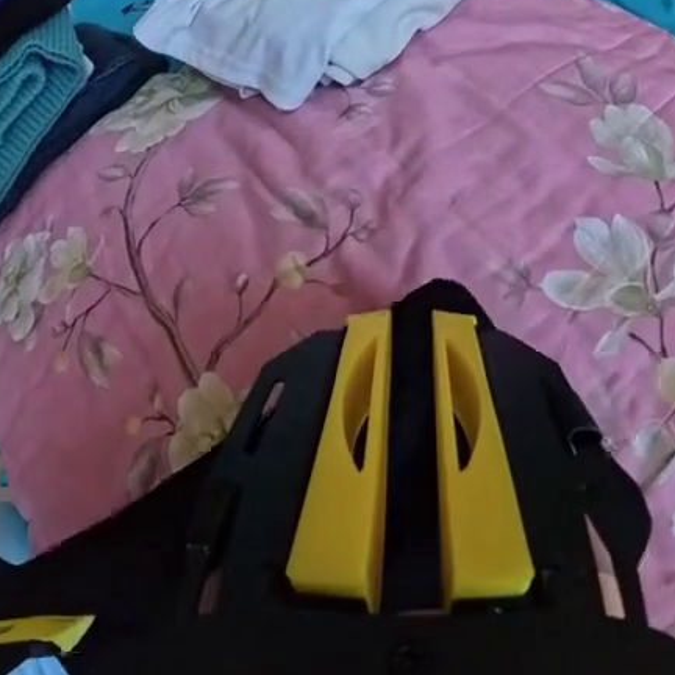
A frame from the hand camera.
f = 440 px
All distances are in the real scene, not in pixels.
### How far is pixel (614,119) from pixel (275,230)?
That's roughly 0.317 m.

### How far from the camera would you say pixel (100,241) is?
Approximately 0.372 m.

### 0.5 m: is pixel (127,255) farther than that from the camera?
no

